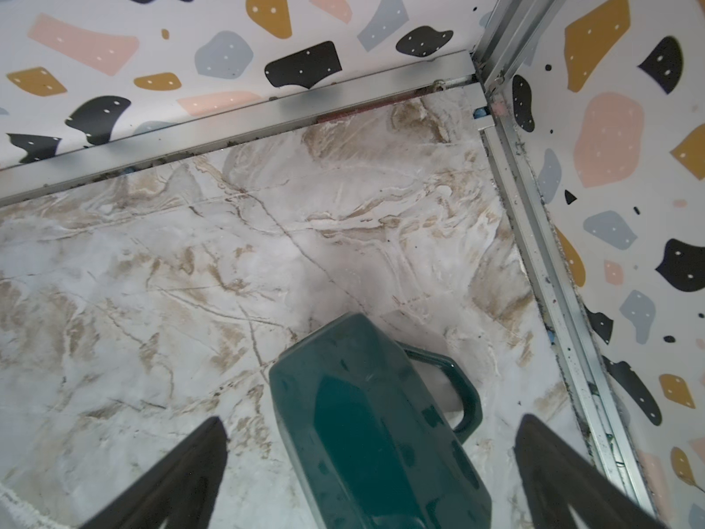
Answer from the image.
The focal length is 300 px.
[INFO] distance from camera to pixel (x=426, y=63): 25.0 cm
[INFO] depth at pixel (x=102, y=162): 22.9 cm
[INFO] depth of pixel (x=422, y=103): 22.7 cm
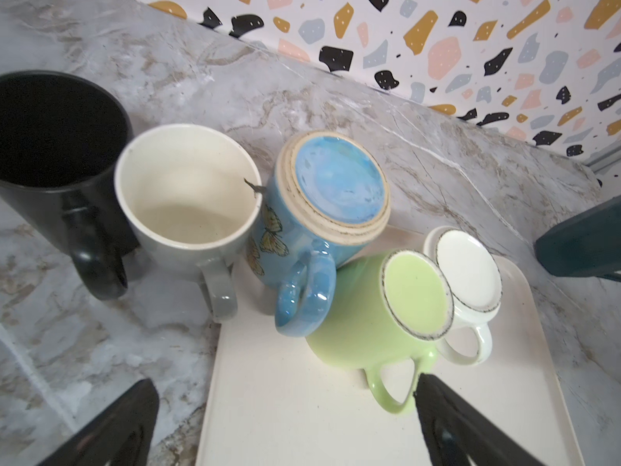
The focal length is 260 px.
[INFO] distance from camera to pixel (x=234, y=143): 16.9 cm
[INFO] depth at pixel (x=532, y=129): 59.2 cm
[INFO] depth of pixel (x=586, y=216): 37.9 cm
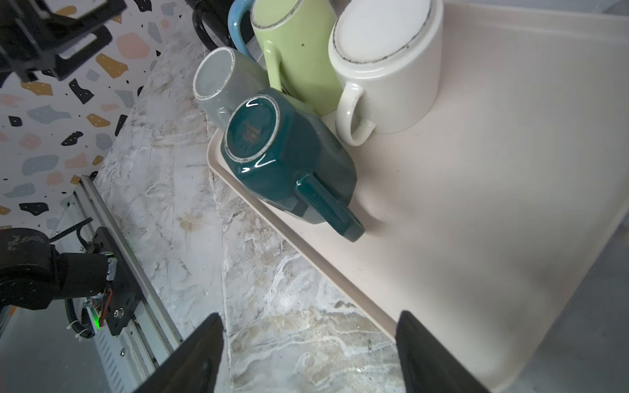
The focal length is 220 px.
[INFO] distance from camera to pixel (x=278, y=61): 19.6 cm
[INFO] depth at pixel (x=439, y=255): 18.2 cm
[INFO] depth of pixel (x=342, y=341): 19.9 cm
